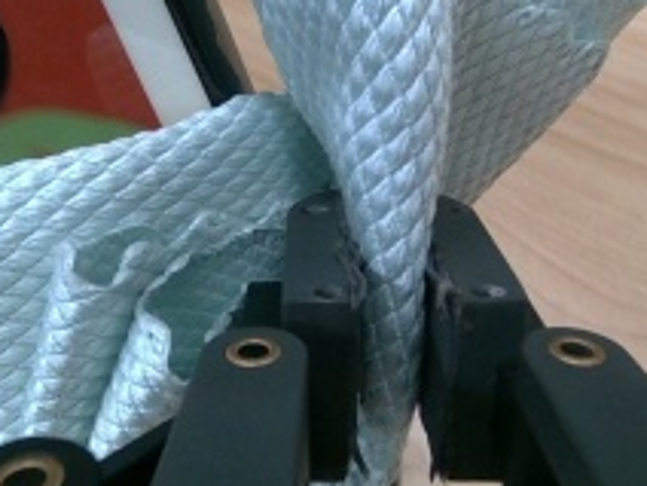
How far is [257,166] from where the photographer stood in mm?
94

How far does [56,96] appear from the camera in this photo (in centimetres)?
9.4

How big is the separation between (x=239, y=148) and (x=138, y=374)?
0.116 feet

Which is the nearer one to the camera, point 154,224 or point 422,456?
point 154,224

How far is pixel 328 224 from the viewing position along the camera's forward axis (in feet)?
0.299

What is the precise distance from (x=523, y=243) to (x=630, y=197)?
3.4 centimetres

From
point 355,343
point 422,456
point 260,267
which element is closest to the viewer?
point 355,343

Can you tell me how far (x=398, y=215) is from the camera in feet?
0.277

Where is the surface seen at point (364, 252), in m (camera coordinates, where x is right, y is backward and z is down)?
(0.005, -0.087, 0.001)

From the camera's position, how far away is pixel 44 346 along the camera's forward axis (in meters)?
0.094

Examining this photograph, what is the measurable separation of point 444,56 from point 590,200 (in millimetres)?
138

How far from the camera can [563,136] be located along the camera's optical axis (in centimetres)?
21.7

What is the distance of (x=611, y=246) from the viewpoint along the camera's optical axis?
19.1cm

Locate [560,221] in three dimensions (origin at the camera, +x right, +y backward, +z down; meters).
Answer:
(0.072, -0.201, -0.007)

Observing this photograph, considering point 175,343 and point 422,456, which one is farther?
point 422,456

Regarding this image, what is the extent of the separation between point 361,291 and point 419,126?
2.2 cm

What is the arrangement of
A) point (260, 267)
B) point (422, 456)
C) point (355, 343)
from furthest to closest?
point (422, 456), point (260, 267), point (355, 343)

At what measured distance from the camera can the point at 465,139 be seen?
0.366 ft

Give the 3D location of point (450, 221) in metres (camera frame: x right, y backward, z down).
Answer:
(0.018, -0.095, -0.003)

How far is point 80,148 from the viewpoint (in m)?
0.088

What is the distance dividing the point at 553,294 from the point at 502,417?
120 mm

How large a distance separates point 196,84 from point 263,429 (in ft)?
0.180

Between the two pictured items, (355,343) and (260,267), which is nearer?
(355,343)
